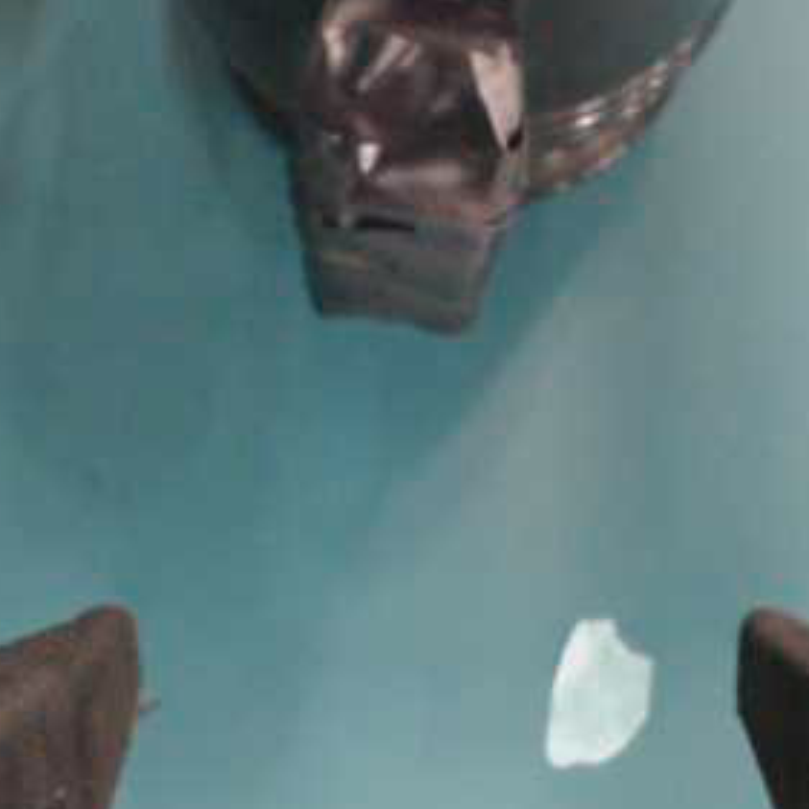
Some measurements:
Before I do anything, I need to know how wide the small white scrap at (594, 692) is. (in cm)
Roughly 1.3 centimetres.

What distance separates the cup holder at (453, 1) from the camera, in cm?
Approximately 17.0 centimetres.

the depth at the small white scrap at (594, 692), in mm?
It's 229 millimetres away.

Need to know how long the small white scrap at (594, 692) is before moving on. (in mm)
around 19 millimetres

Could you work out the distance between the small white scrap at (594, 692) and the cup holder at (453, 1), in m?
Just about 0.092 metres.

